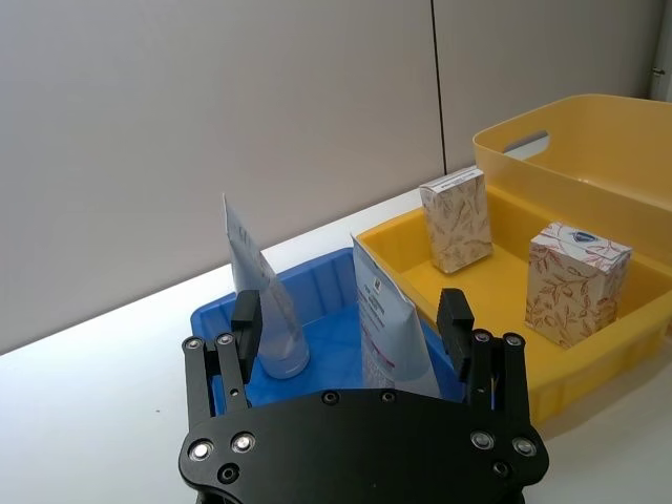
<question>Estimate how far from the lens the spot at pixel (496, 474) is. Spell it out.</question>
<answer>Ten centimetres</answer>
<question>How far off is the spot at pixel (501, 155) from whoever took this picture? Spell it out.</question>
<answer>Forty-one centimetres</answer>
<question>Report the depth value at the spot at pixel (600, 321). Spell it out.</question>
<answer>Thirty centimetres</answer>
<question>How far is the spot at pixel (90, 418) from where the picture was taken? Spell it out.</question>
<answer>Thirty-five centimetres</answer>
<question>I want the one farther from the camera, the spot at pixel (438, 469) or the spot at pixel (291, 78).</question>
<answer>The spot at pixel (291, 78)</answer>
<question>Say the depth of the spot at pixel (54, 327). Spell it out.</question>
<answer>Forty-six centimetres</answer>
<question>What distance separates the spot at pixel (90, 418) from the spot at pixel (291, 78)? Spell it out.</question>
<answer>Thirty-eight centimetres</answer>
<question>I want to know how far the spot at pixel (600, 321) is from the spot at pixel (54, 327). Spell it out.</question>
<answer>Fifty-three centimetres</answer>
